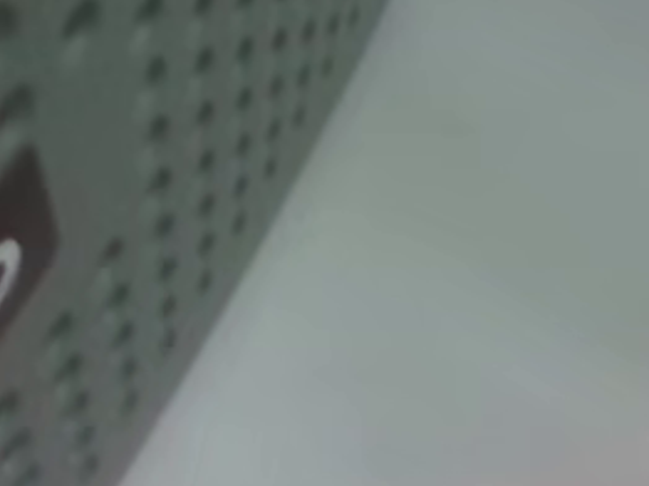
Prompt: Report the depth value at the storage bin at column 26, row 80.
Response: The camera is 4.8 in from the storage bin at column 26, row 80.

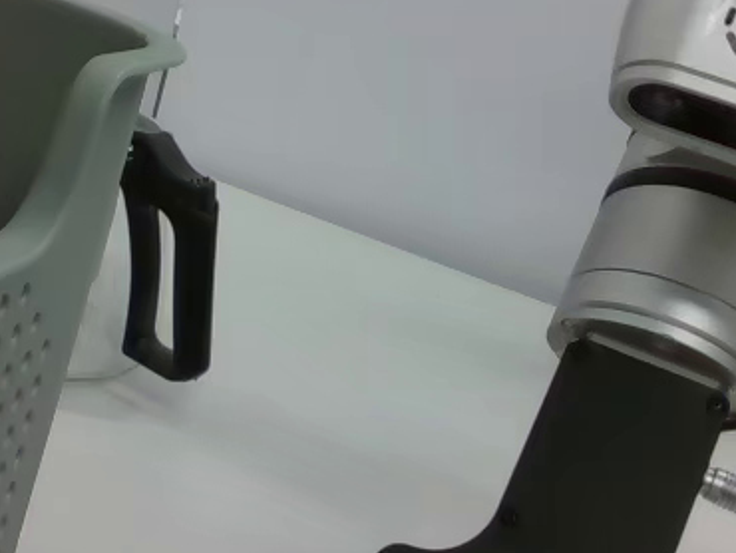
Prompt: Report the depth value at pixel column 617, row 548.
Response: The camera is 12.5 in from pixel column 617, row 548.

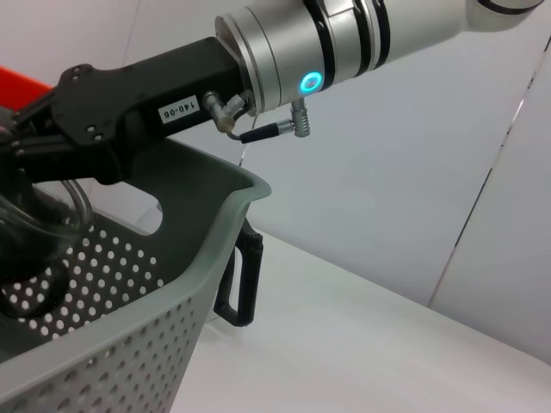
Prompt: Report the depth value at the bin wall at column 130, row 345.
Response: The camera is 7.6 in from the bin wall at column 130, row 345.

